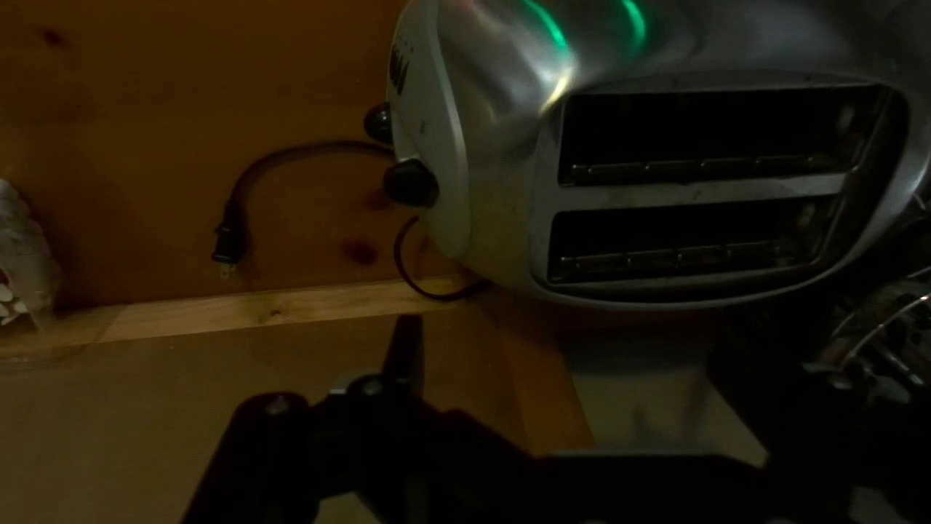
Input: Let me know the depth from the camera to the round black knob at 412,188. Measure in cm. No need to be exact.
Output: 24 centimetres.
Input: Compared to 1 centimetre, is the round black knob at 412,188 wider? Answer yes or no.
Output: Yes.
